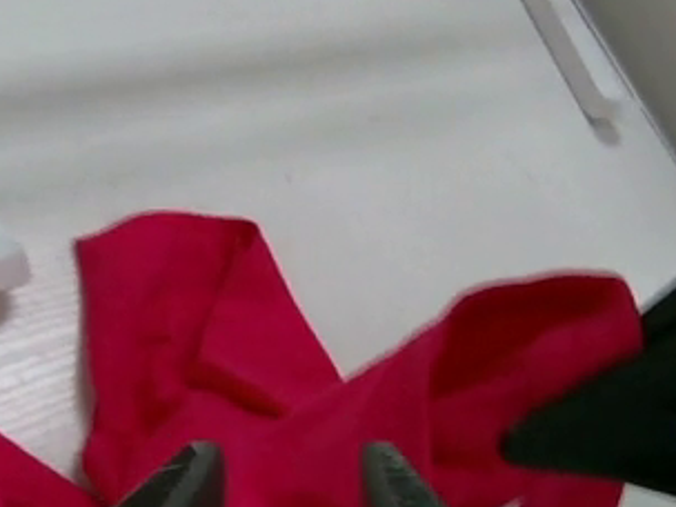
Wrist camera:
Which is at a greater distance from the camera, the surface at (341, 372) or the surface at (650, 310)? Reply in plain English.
Comparing the surface at (650, 310) and the surface at (341, 372), the more distant object is the surface at (341, 372).
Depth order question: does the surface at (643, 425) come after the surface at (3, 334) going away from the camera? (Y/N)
N.
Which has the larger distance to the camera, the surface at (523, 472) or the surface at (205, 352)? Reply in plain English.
Out of the surface at (523, 472) and the surface at (205, 352), the one further from the camera is the surface at (205, 352).
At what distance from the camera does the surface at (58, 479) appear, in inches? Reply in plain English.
From the lens, the surface at (58, 479) is about 13 in away.
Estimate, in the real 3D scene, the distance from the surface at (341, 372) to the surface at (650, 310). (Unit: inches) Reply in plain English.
Going straight from the surface at (341, 372) to the surface at (650, 310) covers 9 in.
